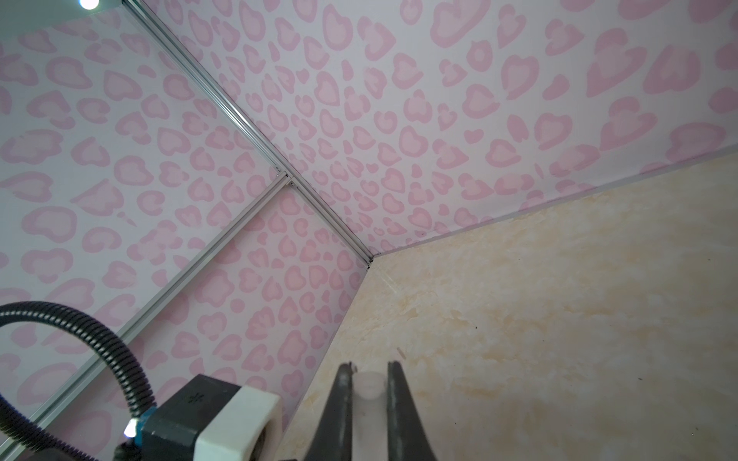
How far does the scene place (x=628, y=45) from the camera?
0.36 meters

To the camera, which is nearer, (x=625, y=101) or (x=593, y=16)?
(x=593, y=16)

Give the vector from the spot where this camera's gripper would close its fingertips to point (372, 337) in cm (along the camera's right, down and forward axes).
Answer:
(1.5, 18.7, 52.2)

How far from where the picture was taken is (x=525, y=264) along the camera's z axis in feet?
1.51

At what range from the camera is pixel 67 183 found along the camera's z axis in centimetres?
53.7

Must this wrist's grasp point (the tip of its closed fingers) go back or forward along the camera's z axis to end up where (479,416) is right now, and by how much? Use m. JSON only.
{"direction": "forward", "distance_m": 0.254}

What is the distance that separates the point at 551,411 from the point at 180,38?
1.08 meters

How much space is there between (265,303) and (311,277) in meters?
0.16

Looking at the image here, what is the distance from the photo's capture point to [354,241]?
3.070 feet

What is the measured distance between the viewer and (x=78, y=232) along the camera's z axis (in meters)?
0.53

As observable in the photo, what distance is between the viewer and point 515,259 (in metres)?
0.48

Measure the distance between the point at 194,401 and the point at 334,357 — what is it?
1.979 feet

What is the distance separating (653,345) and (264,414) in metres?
0.40

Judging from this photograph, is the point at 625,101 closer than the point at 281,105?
Yes

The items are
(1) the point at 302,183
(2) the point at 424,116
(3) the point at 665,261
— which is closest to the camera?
(3) the point at 665,261

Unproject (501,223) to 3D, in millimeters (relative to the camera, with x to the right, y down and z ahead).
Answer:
(299, -17, 574)

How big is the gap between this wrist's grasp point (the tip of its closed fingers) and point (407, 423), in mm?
32

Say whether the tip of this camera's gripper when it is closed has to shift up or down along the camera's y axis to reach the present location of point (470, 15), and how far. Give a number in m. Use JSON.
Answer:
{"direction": "up", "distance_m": 0.378}

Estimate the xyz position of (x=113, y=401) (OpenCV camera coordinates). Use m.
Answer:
(-0.500, 0.313, 0.507)

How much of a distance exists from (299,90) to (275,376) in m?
0.71

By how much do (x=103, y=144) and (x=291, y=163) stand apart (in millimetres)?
434

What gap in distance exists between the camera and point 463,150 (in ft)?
1.84

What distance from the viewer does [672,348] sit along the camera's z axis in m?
0.27

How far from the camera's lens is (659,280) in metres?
0.31

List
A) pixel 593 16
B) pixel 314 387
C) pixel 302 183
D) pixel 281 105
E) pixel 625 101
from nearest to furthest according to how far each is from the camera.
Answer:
pixel 593 16 → pixel 625 101 → pixel 314 387 → pixel 281 105 → pixel 302 183

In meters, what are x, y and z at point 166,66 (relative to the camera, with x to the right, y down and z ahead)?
(-0.543, -0.420, 0.698)

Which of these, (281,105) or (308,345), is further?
(308,345)
